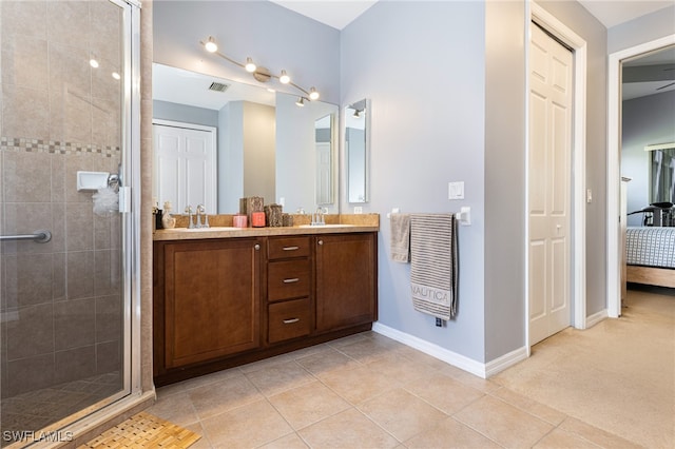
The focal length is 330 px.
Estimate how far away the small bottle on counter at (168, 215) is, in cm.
213.4
